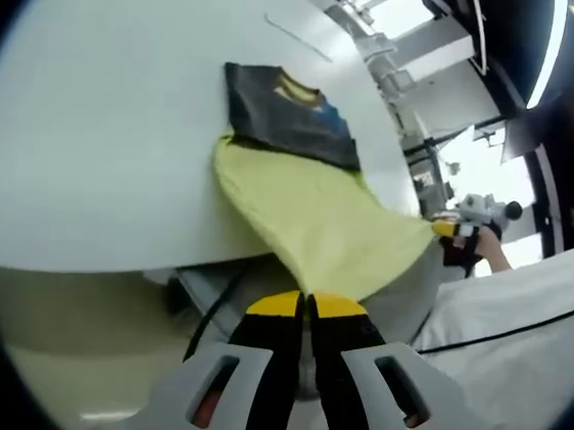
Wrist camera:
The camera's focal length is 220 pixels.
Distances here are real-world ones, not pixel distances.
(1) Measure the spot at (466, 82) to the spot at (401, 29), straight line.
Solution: 83.4 inches or so.
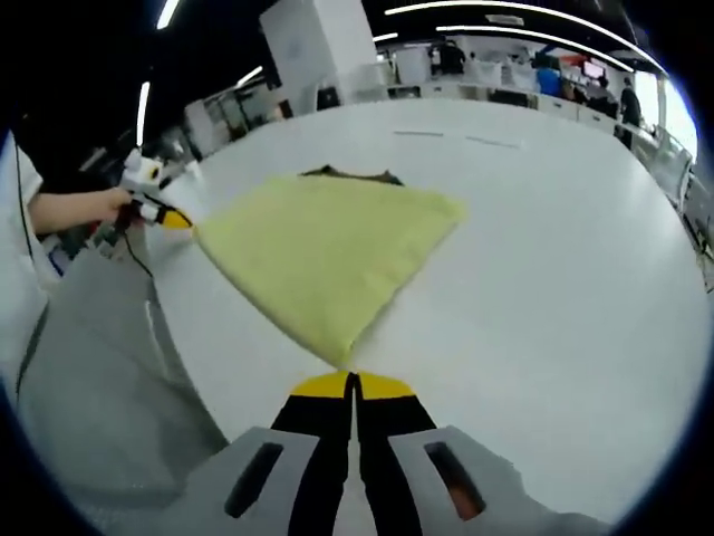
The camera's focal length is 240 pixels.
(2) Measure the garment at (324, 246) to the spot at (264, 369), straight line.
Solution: 4.9 inches or so.
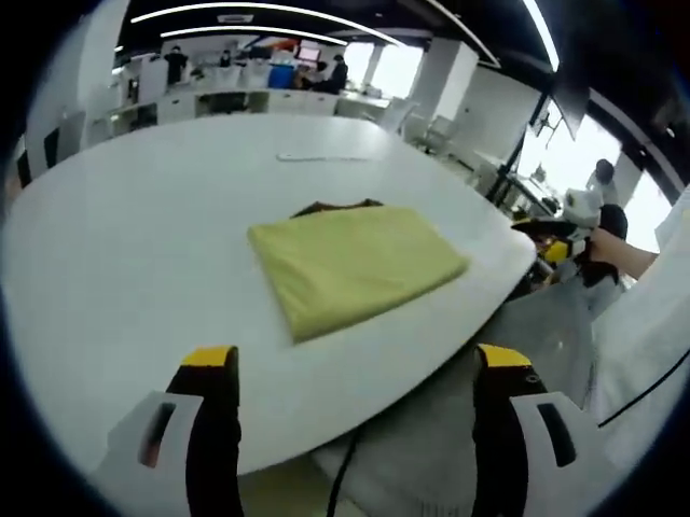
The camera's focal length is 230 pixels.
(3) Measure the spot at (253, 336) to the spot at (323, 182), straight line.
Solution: 15.3 inches or so.
